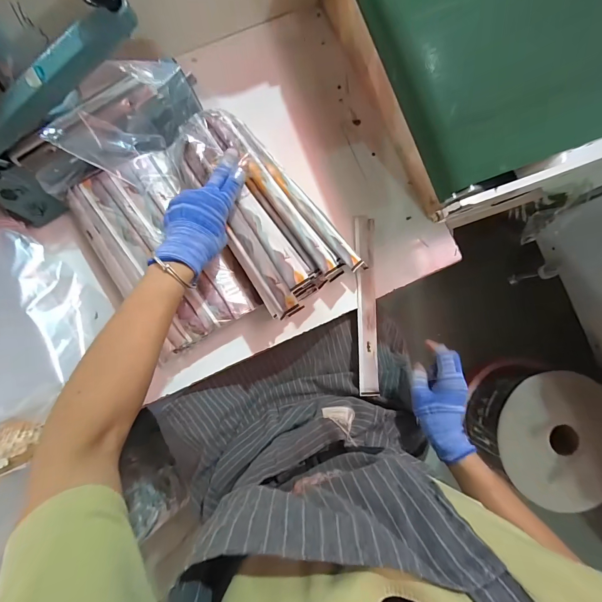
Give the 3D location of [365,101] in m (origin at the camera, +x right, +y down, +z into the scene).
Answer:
(0.107, -0.335, 0.506)

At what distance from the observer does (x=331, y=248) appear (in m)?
0.425

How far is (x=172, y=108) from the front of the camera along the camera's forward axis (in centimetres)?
43.2

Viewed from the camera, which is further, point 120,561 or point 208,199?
point 208,199

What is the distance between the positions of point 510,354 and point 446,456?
2.931 feet

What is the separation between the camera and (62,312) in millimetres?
443

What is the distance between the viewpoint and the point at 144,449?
2.222 ft

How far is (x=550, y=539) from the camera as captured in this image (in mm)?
315

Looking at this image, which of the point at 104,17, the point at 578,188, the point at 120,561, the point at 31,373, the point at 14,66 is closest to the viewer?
the point at 120,561

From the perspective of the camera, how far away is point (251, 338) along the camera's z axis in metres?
0.460

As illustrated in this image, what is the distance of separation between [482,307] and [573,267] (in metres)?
0.321

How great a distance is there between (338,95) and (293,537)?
59.5 centimetres

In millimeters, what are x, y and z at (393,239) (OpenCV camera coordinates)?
(150, -100, 488)

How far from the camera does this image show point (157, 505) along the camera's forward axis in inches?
24.07

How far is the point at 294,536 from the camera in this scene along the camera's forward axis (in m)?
0.164

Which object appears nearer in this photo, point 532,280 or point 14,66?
point 14,66

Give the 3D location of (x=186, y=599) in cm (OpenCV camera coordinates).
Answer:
(-6.5, 16.9, 17.1)

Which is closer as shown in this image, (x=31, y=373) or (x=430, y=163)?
(x=430, y=163)

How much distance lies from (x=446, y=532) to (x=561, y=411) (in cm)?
79.0

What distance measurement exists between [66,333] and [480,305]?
1198mm

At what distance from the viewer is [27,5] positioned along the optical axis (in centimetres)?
38.0

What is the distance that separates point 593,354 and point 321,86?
1025 mm

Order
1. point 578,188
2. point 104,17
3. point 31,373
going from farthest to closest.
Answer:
point 578,188 → point 31,373 → point 104,17
